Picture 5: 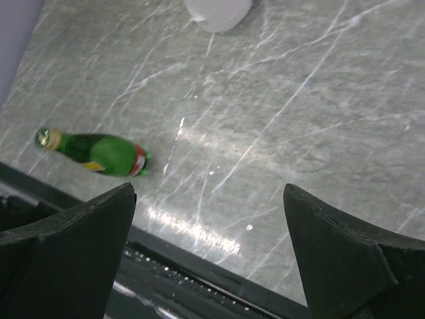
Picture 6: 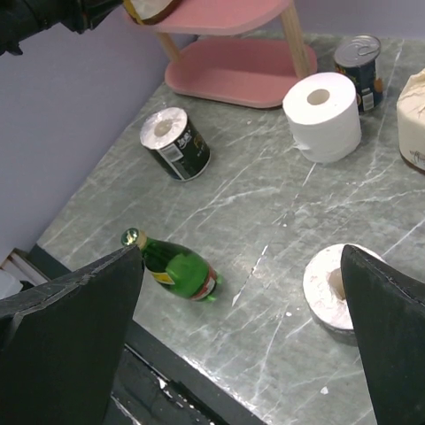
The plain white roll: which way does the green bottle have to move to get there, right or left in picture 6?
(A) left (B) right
(B) right
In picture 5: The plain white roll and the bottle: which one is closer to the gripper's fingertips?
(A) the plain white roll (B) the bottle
(B) the bottle
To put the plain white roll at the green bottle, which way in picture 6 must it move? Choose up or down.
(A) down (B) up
(A) down
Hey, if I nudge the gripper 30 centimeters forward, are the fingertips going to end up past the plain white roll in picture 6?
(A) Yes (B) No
(B) No
